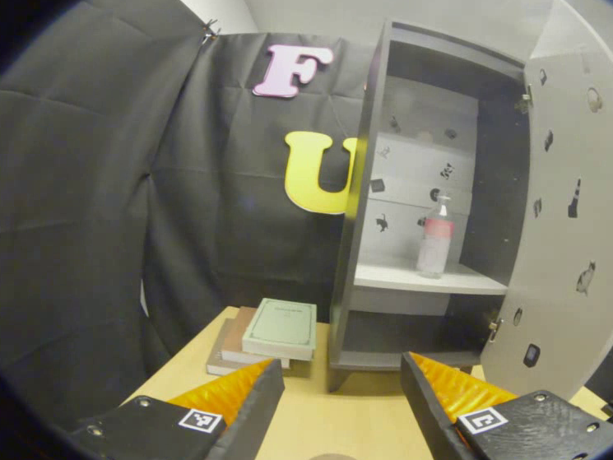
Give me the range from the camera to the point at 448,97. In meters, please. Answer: 0.691
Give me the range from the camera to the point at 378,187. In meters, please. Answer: 0.755
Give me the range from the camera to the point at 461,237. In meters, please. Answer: 0.742
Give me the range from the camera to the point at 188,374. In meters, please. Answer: 0.538
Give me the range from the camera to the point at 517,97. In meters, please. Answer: 0.437
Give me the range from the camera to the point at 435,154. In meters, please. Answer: 0.729
